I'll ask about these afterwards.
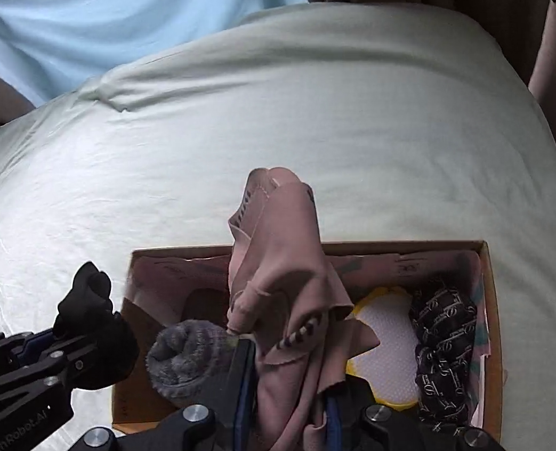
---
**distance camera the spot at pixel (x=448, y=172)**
341 mm.

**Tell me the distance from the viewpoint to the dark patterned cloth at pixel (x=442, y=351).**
The dark patterned cloth at pixel (x=442, y=351) sits about 214 mm away.

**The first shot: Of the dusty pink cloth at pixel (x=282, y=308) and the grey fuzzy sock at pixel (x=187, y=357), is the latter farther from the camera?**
yes

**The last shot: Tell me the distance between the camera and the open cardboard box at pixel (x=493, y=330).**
Its depth is about 180 mm.

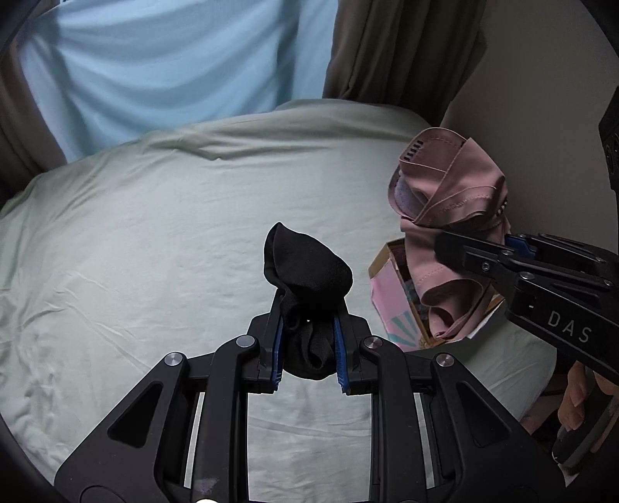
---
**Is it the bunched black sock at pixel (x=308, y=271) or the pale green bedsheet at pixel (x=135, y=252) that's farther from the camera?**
The pale green bedsheet is the farther one.

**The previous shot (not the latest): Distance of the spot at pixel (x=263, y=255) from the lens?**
Maybe 98 mm.

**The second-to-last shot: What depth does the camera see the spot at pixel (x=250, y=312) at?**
That's 92 mm.

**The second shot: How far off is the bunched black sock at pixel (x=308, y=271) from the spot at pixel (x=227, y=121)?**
Looks like 617 mm.

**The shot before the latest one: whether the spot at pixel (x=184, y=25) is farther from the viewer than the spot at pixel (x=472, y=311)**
yes

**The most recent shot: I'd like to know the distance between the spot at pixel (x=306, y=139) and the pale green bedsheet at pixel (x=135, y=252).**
500 mm

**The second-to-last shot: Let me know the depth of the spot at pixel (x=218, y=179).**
425 mm or so.

